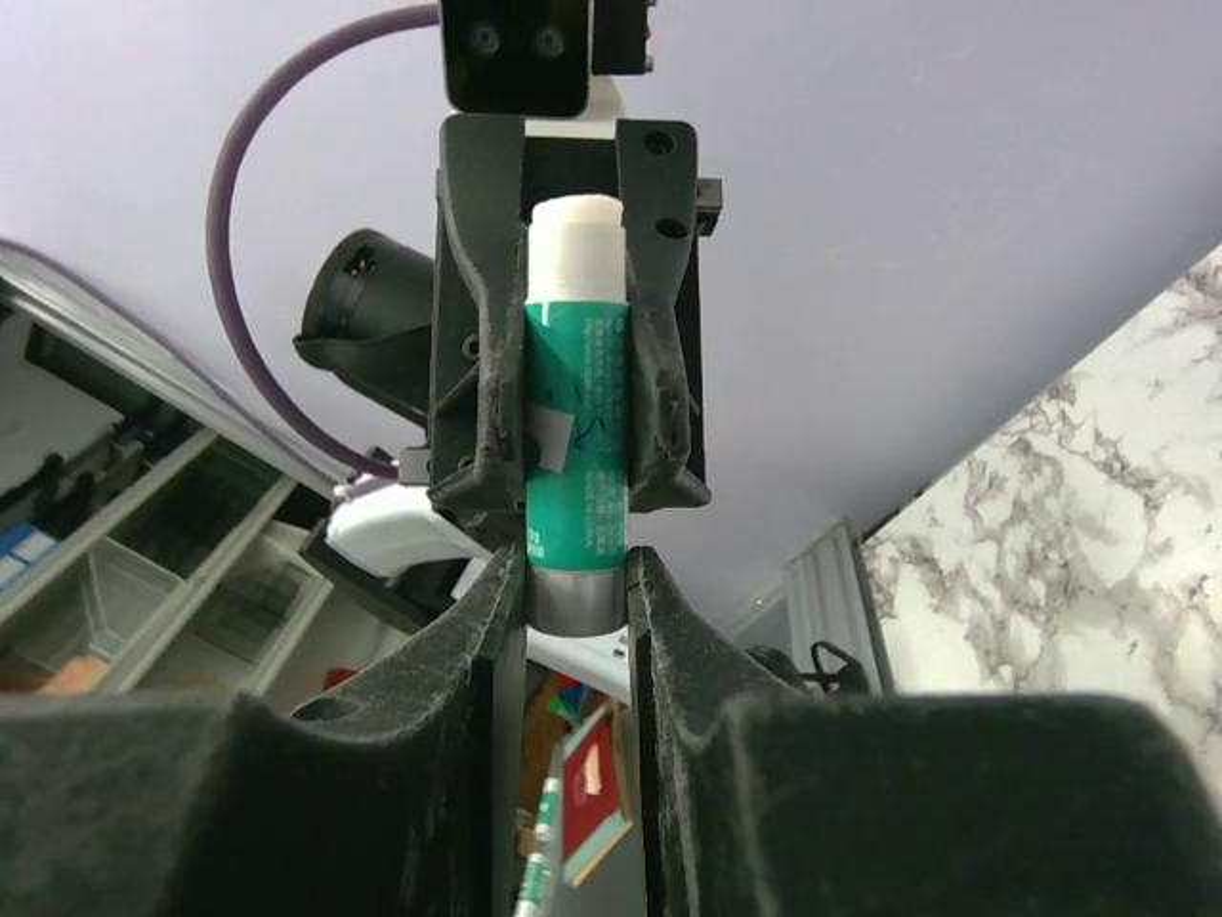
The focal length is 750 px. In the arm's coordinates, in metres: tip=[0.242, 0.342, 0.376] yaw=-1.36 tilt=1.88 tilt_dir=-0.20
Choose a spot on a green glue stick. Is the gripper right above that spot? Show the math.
Green glue stick: pixel (575, 411)
Where the gripper would land: below the picture
Gap right in the picture ≈ 0.027 m
Gap up in the picture ≈ -0.010 m (measured in the arm's xy plane; from this camera angle, the point appears above the landing spot)
Picture right, in the arm's axes = (cos(yaw), sin(yaw)) = (cos(-1.36), sin(-1.36)) = (0.209, -0.978)
Picture up, in the arm's axes = (-sin(yaw), cos(yaw)) = (0.978, 0.209)
Move = gap right * picture right + gap up * picture up = 0.027 * (0.209, -0.978) + (-0.010) * (0.978, 0.209) = (-0.004, -0.028) m
New position = tip + move = (0.242, 0.342) + (-0.004, -0.028) = (0.238, 0.314) m
Distance to move = sqrt((-0.004)^2 + (-0.028)^2) = 0.028 m
Lined up (within 0.02 m)? 0.028 >= 0.02, so no
